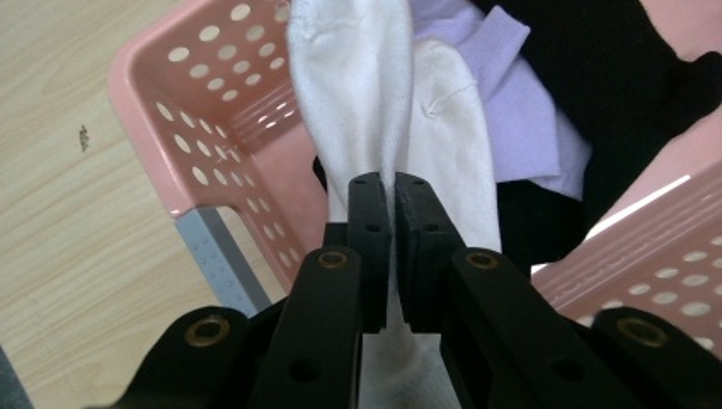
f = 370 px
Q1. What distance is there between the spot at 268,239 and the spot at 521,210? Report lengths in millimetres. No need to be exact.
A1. Roughly 131 millimetres.

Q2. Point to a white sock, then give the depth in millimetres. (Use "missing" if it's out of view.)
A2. 358,103, 137 millimetres

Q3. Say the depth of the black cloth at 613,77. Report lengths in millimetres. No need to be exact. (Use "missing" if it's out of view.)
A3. Roughly 187 millimetres.

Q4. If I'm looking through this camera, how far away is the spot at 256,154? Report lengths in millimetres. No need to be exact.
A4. Roughly 214 millimetres.

